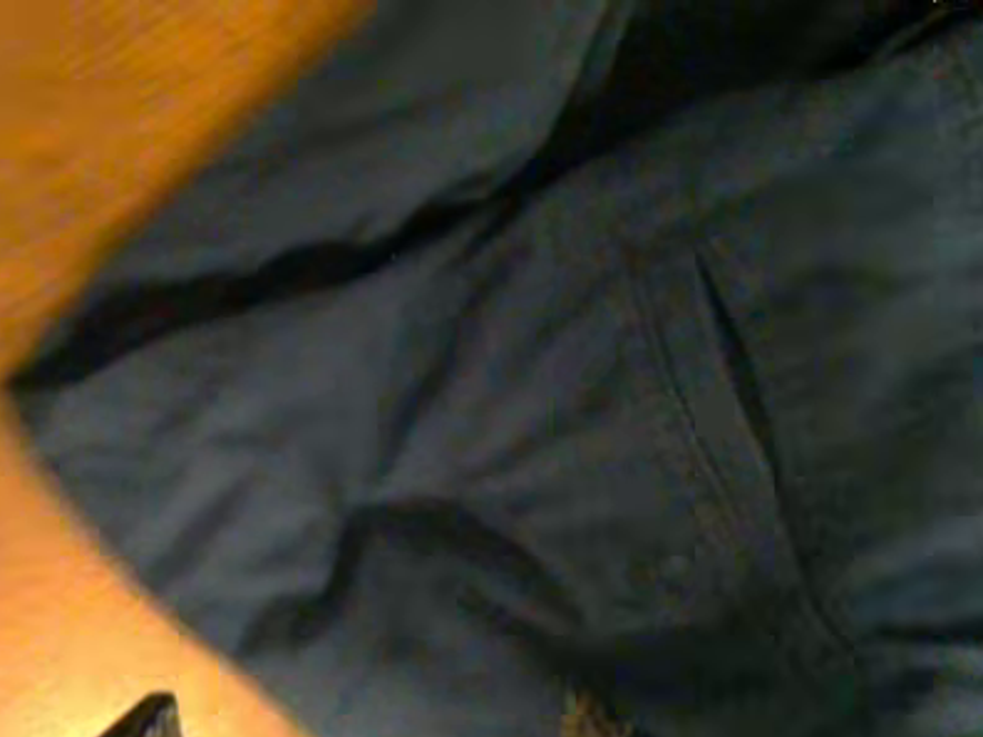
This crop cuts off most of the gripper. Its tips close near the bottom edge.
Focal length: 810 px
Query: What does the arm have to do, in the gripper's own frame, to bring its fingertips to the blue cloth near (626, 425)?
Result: Right 6.9 cm, down 2.1 cm, forward 13.4 cm
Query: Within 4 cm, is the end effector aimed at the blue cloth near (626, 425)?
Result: No
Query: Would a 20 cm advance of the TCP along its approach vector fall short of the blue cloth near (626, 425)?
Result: No
